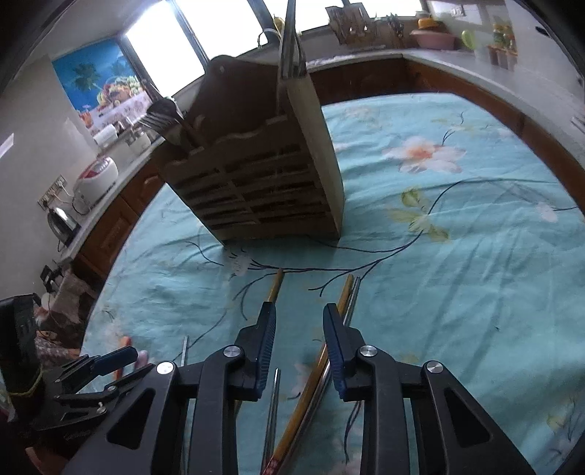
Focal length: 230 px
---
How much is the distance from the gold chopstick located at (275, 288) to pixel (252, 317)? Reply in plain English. Between the gold chopstick located at (275, 288) and pixel (252, 317), the distance is 2.9 centimetres.
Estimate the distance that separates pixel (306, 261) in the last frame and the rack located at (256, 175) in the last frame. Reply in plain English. The distance separating pixel (306, 261) in the last frame and the rack located at (256, 175) in the last frame is roughly 7.7 centimetres.
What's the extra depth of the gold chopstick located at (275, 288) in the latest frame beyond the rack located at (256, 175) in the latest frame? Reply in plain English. Seen from the camera, the gold chopstick located at (275, 288) in the latest frame lies further off than the rack located at (256, 175) in the latest frame by about 2.4 centimetres.
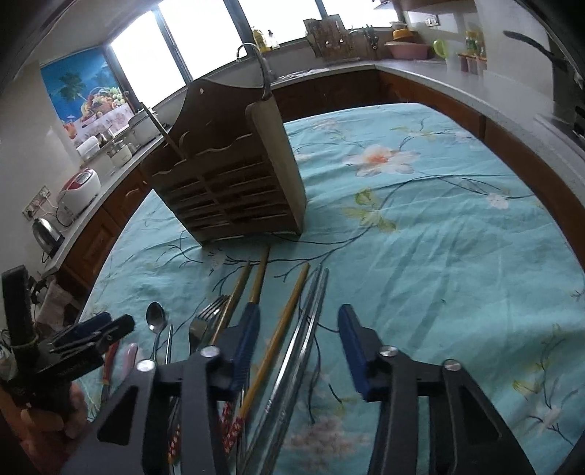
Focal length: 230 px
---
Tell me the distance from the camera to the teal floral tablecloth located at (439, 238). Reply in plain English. From the lens, the teal floral tablecloth located at (439, 238) is about 16.2 centimetres away.
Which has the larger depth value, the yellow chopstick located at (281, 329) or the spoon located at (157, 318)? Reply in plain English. In this photo, of the yellow chopstick located at (281, 329) and the spoon located at (157, 318), the more distant one is the spoon.
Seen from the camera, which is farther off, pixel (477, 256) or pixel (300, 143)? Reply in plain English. Measured from the camera, the farther of pixel (477, 256) and pixel (300, 143) is pixel (300, 143).
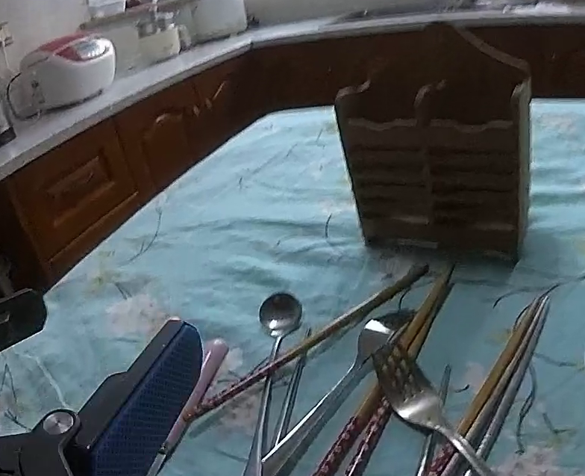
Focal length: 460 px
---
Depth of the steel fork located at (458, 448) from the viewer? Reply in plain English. The picture puts the steel fork located at (458, 448) at a depth of 19.6 centimetres.
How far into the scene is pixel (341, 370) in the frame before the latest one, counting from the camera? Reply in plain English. The camera is separated from pixel (341, 370) in the frame before the latest one by 12.5 centimetres.
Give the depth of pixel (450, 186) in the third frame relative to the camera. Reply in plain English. The distance between the lens and pixel (450, 186) in the third frame is 30.5 centimetres.
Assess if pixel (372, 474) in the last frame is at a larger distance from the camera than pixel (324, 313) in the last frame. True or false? false
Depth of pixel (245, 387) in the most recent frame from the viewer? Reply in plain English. The depth of pixel (245, 387) in the most recent frame is 27.2 centimetres.
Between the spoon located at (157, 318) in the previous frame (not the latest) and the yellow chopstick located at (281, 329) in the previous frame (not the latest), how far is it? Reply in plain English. distance from the yellow chopstick located at (281, 329) in the previous frame (not the latest) to the spoon located at (157, 318) in the previous frame (not the latest) is roughly 14.5 centimetres
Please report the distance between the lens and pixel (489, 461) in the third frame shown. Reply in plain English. The distance between the camera and pixel (489, 461) in the third frame shown comes out to 18.7 centimetres.
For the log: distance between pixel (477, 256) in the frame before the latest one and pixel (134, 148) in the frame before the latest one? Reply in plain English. The estimated distance from pixel (134, 148) in the frame before the latest one to pixel (477, 256) in the frame before the latest one is 188.0 centimetres.
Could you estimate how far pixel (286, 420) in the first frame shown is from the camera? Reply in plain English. The camera is separated from pixel (286, 420) in the first frame shown by 10.6 centimetres.
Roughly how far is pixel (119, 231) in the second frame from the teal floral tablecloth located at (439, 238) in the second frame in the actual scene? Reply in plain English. The real-world distance between pixel (119, 231) in the second frame and the teal floral tablecloth located at (439, 238) in the second frame is approximately 115.4 centimetres.
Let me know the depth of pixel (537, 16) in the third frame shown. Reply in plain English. Looking through the camera, pixel (537, 16) in the third frame shown is about 101.6 centimetres away.
